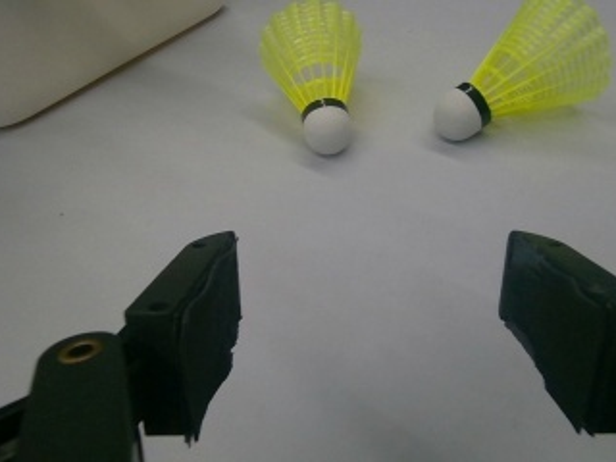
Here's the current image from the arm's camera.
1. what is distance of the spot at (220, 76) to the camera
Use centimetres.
approximately 31.4 centimetres
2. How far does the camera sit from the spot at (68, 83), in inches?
approximately 12.5 inches
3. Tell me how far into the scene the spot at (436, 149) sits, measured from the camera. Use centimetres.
approximately 22.4 centimetres
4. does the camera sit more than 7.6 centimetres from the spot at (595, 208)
yep
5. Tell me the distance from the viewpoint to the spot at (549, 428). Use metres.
approximately 0.129 metres
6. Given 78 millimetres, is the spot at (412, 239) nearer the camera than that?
nope
